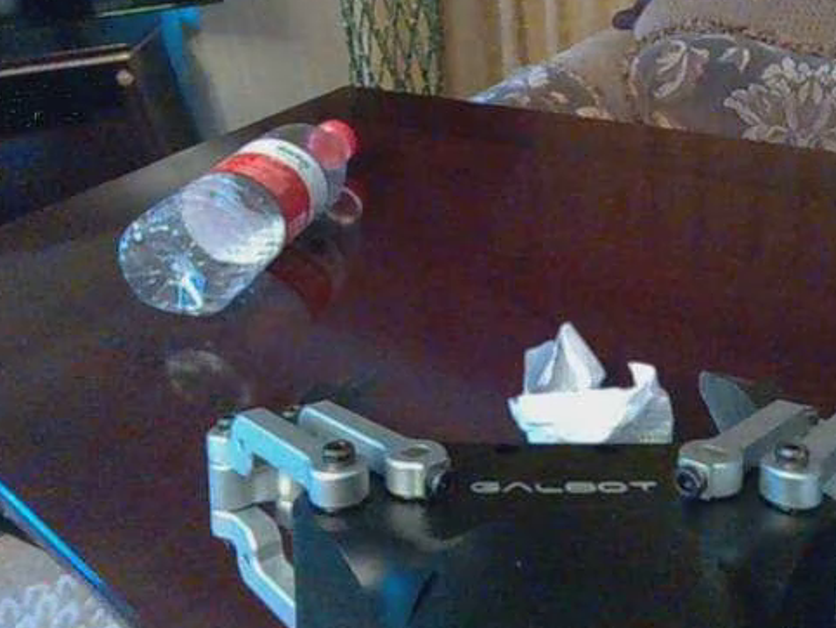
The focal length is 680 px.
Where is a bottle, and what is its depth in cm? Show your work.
Location: (236, 215)
Edge pixels: (213, 167), (274, 259)
Apparent size = √((274 − 213)² + (259 − 167)²) = 110 px
Actual size ≈ 5.9 cm
Distance = focal length × actual size / apparent size = 680 × 5.9 / 110 = 36.5 cm
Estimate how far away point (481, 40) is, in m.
2.675
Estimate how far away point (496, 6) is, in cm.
256.5
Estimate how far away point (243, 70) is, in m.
2.554
